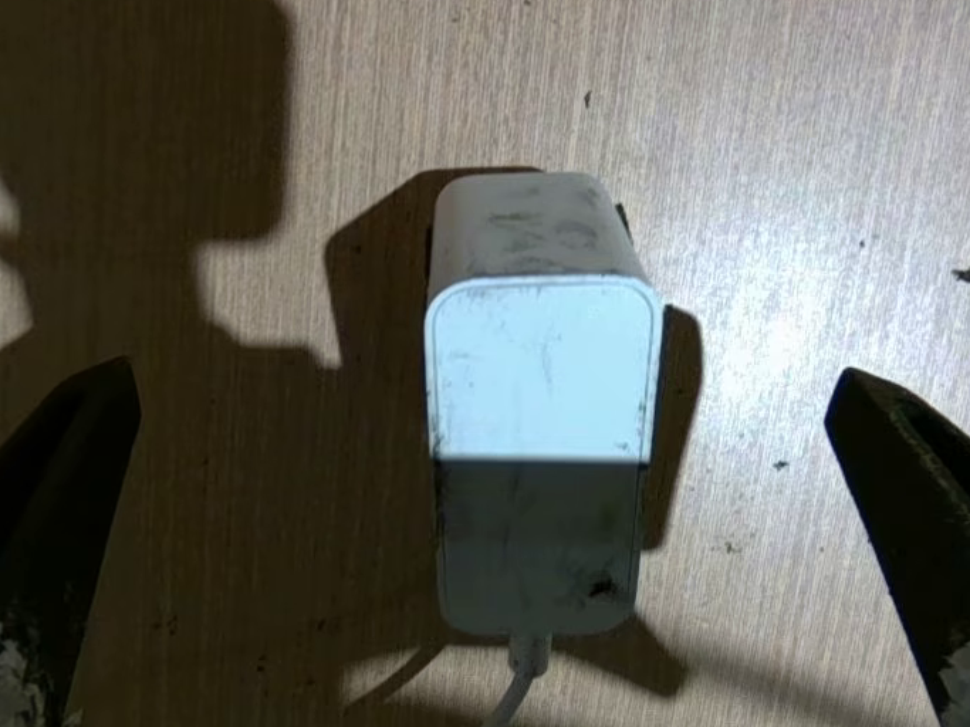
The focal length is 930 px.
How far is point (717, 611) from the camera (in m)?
0.17
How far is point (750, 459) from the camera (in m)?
0.16
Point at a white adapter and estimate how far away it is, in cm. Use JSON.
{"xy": [548, 310], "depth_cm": 10.7}
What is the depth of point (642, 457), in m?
0.11
